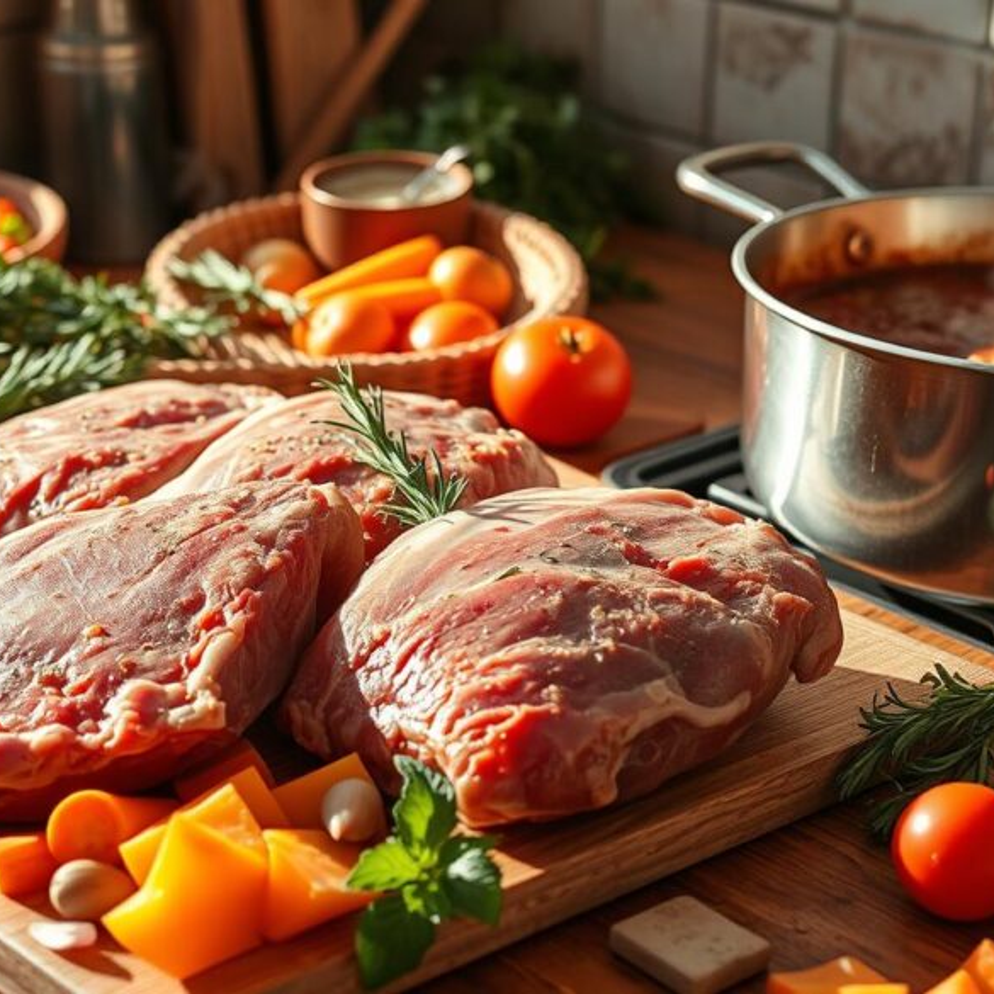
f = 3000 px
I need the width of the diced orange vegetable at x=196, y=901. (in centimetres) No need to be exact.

4 cm

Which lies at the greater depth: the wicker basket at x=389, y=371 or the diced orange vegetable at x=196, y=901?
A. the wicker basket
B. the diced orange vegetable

A

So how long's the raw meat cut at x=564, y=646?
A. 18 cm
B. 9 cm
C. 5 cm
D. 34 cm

A

